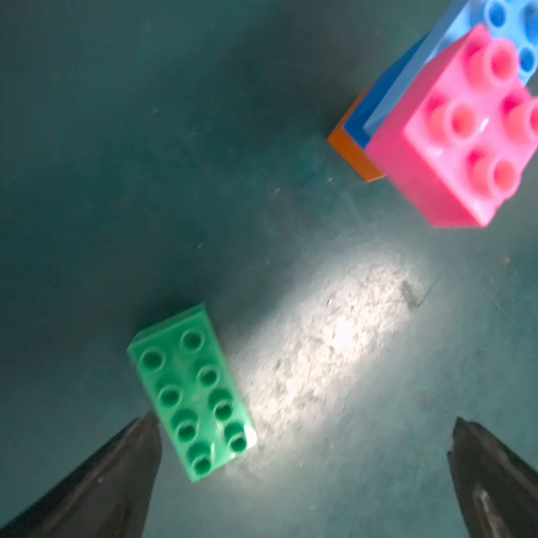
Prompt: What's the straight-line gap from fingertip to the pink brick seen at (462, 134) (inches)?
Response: About 4 in.

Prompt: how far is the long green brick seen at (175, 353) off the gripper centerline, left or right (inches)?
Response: It comes to 2 in to the left.

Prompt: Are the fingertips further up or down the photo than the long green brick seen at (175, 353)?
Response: The fingertips are further down in the photo.

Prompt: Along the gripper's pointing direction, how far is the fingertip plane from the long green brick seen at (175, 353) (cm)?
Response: Still 3 cm.

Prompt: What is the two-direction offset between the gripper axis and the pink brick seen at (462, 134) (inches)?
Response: Move the gripper 1 in to the right and 3 in up.

